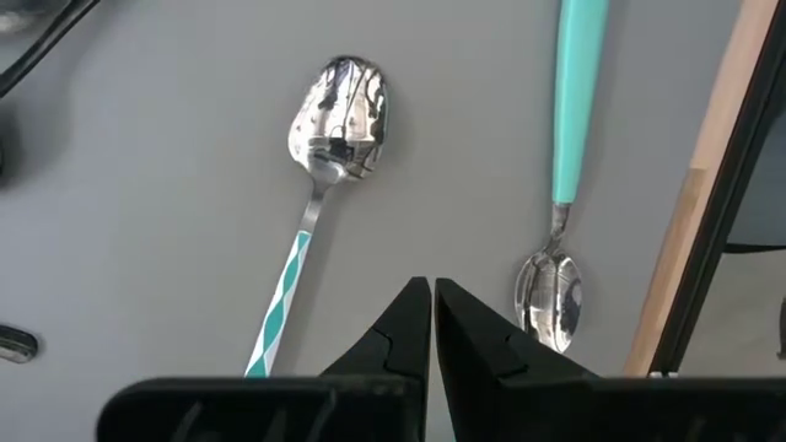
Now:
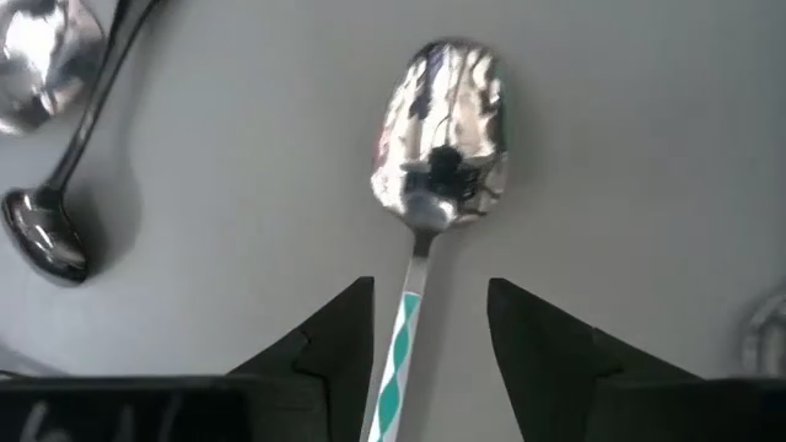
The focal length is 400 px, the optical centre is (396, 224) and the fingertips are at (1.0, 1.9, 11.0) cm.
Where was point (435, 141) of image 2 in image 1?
[336, 127]
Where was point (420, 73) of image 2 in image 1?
[330, 78]
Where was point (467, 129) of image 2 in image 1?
[358, 123]
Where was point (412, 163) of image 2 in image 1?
[318, 138]
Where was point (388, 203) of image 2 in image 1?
[298, 159]
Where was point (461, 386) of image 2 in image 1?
[333, 308]
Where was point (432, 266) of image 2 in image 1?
[323, 212]
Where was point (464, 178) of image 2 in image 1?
[353, 152]
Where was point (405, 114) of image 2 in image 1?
[316, 105]
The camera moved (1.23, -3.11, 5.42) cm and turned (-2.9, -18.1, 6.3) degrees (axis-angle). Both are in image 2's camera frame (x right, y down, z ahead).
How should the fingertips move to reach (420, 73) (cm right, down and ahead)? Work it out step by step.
Same point in image 1: (330, 78)
Lens distortion: small
With the camera's turn undone = (330, 78) rotated by (2.9, 18.1, -6.3) degrees = (440, 57)
Parallax in x = 440 - 420 = 20 px
Pixels from centre = 440 - 396 = 44 px
Depth = (focal length * move right - pixels from centre * move ahead) / parallax = (400 * 1.23 - 44 * 5.42) / 20 = (492 - 238.48) / 20 = 253.52 / 20 = 12.7 cm
Right of the camera = (x - centre x) * depth / focal length = (420 - 396) * 12.7 / 400 = 0.8 cm
Down from the camera = (y - centre y) * depth / focal length = (73 - 224) * 12.7 / 400 = -4.8 cm
Offset = (right, down, depth) - fingertips = (0.8, -4.8, 12.7) - (1.0, 1.9, 11.0) = (-0.2, -6.7, 1.7) cm
Would the fingertips close on that exact spot? no
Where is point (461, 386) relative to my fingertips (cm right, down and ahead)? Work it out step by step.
Same point in image 1: (333, 308)
Lens distortion: small
With the camera's turn undone = (333, 308) rotated by (2.9, 18.1, -6.3) degrees = (469, 287)
Parallax in y = 287 - 386 = -99 px
Pixels from centre = 287 - 224 = 63 px
Depth = (focal length * move down - pixels from centre * move ahead) / parallax = (400 * (-3.11) - 63 * 5.42) / (-99) = (-1244 - 341.46) / (-99) = -1585.46 / (-99) = 16.0 cm
Right of the camera = (x - centre x) * depth / focal length = (461 - 396) * 16.0 / 400 = 2.6 cm
Down from the camera = (y - centre y) * depth / focal length = (386 - 224) * 16.0 / 400 = 6.5 cm
Offset = (right, down, depth) - fingertips = (2.6, 6.5, 16.0) - (1.0, 1.9, 11.0) = (1.6, 4.6, 5.0) cm
Would the fingertips close on that exact spot? no
